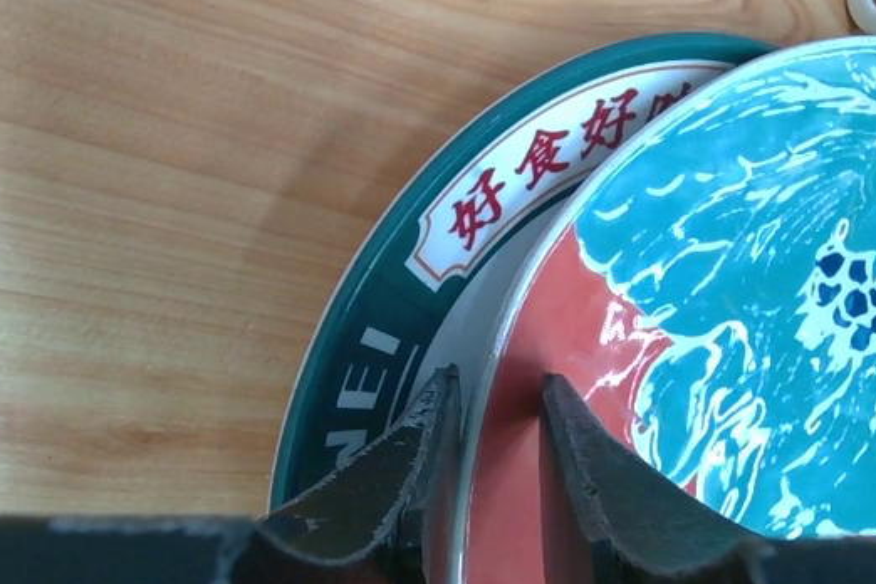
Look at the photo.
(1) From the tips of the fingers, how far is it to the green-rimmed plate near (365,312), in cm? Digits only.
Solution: 3.5
